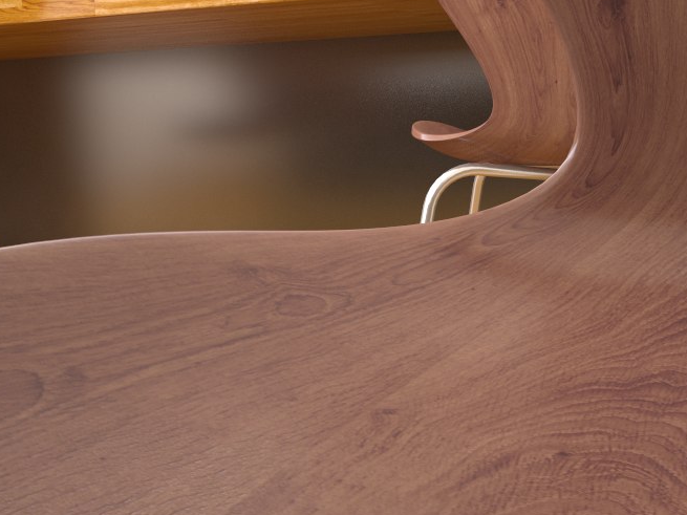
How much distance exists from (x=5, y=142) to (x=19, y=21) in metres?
0.96

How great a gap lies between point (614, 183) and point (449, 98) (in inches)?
64.4

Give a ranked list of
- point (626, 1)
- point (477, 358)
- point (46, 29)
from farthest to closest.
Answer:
point (46, 29)
point (626, 1)
point (477, 358)

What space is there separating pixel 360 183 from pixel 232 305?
175 centimetres

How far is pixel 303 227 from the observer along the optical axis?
200 cm

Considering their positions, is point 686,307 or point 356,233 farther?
point 356,233

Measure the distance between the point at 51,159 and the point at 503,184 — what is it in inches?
41.4

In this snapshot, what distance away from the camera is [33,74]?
2.14 metres

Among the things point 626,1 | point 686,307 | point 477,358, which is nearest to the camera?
point 477,358

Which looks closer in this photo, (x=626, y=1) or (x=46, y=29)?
(x=626, y=1)

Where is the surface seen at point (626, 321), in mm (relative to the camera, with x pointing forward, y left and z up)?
(231, -68, -15)

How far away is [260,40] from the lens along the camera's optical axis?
6.15 ft

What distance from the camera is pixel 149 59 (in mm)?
2040

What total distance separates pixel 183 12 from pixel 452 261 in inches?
42.4

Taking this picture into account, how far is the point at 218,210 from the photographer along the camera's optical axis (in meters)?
2.05

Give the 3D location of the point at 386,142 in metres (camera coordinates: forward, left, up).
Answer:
(1.91, -0.09, 0.24)

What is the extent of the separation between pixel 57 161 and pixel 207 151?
0.39 metres

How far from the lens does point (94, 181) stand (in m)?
2.13

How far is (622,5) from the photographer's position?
0.26 m

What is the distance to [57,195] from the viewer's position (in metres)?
2.17

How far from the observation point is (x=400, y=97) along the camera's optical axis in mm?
1891

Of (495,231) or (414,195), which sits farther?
(414,195)

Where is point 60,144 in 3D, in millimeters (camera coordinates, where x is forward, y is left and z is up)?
(2145, 666, 267)
